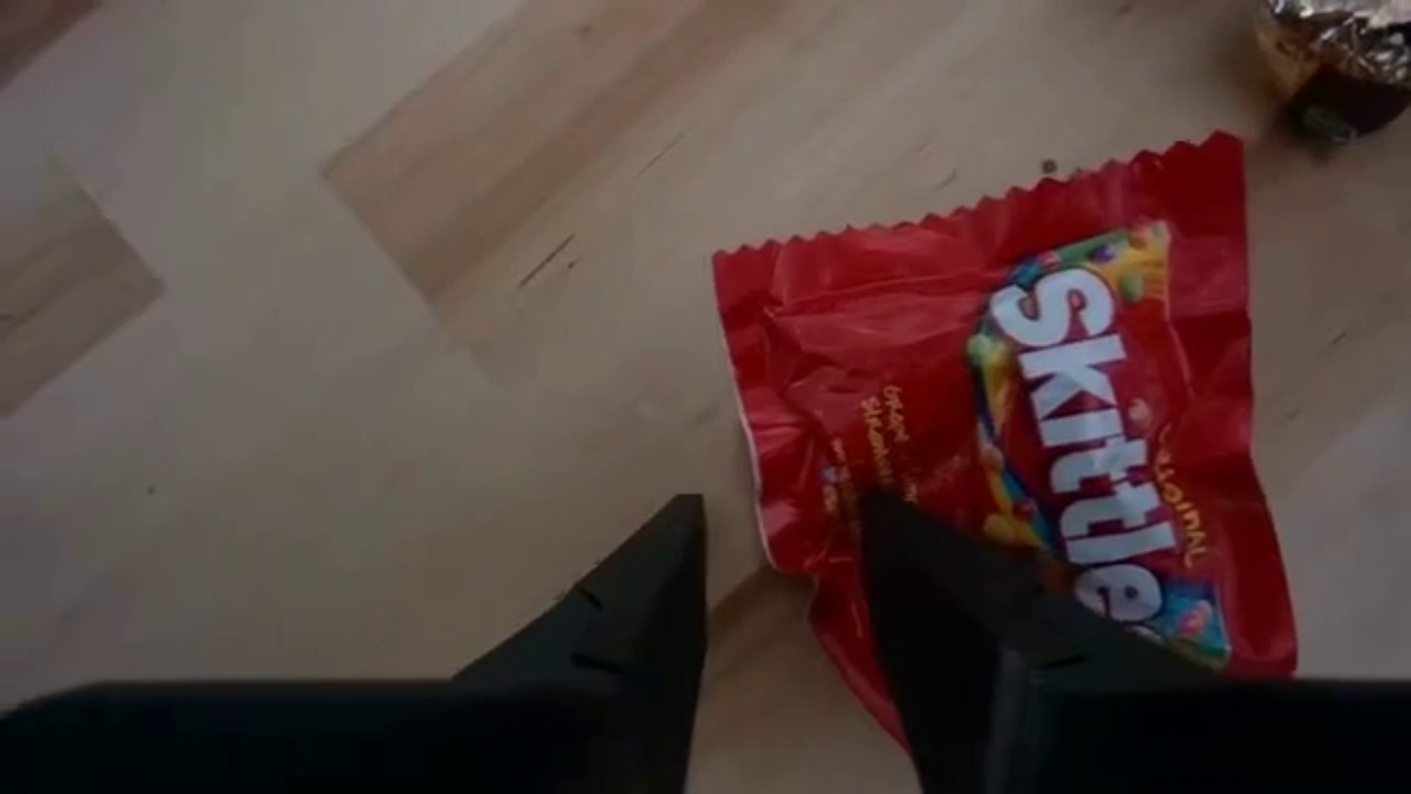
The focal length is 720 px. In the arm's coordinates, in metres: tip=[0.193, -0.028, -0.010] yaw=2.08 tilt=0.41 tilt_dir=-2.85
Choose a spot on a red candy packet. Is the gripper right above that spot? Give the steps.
Red candy packet: pixel (993, 351)
Where the gripper would land: (776, 527)
Offset right in the picture ≈ 0.029 m
Offset up in the picture ≈ 0.026 m
Picture right, in the arm's axes = (cos(yaw), sin(yaw)) = (cos(2.08), sin(2.08)) = (-0.487, 0.873)
Picture up, in the arm's axes = (-sin(yaw), cos(yaw)) = (-0.873, -0.487)
Move = offset right · picture right + offset up · picture up = 0.029 · (-0.487, 0.873) + 0.026 · (-0.873, -0.487) = (-0.037, 0.013) m
Goal = tip + move = (0.193, -0.028) + (-0.037, 0.013) = (0.156, -0.015) m
Length of the move = √((-0.037)² + 0.013²) = 0.039 m
Lined up (within 0.02 m)? 0.039 ≥ 0.02, so no
